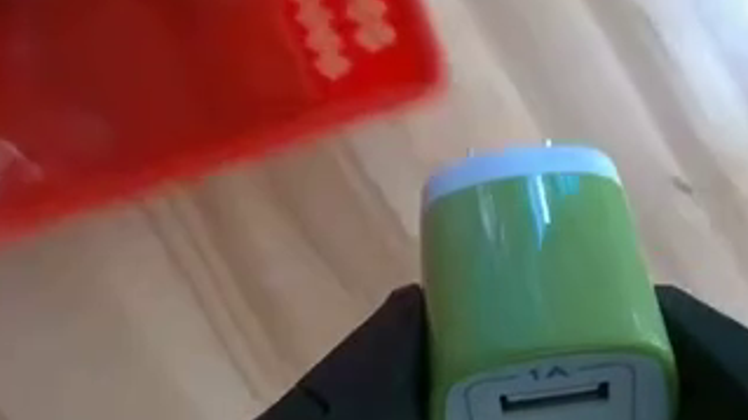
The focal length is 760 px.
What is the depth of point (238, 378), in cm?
20.5
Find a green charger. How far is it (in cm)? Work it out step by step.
Location: (552, 360)
Opposite edges: (429, 324), (656, 304)
Span in the image = sqrt((656 - 429)**2 + (324 - 304)**2) = 228 px
True span ~ 2.6 cm
Depth = focal length * true span / span in the image = 760 * 2.6 / 228 = 8.7 cm
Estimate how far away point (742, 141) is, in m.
0.296
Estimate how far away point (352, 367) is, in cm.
7.8
